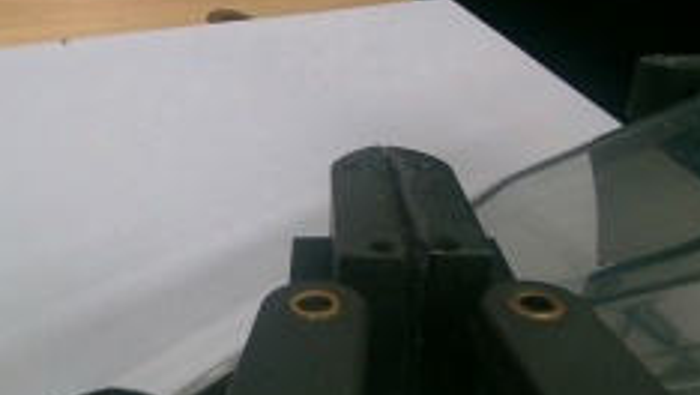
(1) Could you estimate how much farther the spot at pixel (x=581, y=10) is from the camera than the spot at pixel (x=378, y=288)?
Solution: 946 mm
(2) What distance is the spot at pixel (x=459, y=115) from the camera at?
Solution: 434 mm
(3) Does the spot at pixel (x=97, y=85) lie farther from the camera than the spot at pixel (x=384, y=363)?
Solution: yes
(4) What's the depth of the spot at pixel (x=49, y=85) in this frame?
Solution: 281 mm
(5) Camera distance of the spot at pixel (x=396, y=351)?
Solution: 80 mm
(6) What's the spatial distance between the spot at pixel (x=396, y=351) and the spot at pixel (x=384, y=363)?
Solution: 2 mm
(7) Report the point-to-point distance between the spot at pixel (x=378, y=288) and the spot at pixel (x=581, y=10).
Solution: 1055 mm
